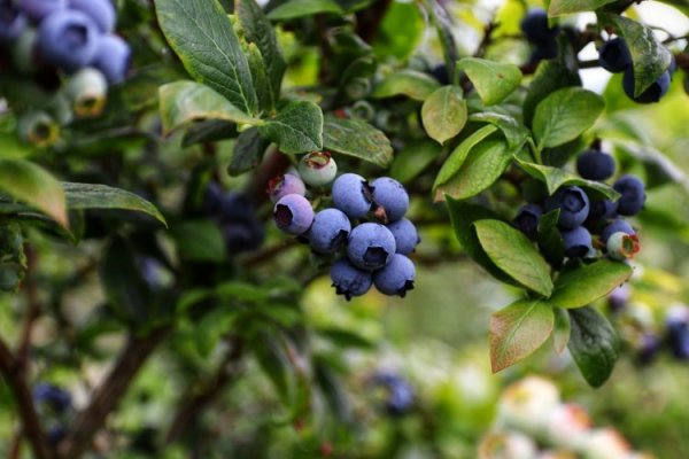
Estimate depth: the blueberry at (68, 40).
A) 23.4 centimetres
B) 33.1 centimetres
B)

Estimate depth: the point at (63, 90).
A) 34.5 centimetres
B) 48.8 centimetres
A)

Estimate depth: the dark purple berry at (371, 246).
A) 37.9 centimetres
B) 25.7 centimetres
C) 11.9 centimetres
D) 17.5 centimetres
A)

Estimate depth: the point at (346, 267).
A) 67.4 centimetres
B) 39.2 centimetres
B)

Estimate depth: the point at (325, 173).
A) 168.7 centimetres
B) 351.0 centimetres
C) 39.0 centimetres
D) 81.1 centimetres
C)

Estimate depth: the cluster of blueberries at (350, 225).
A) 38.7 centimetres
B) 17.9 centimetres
A)

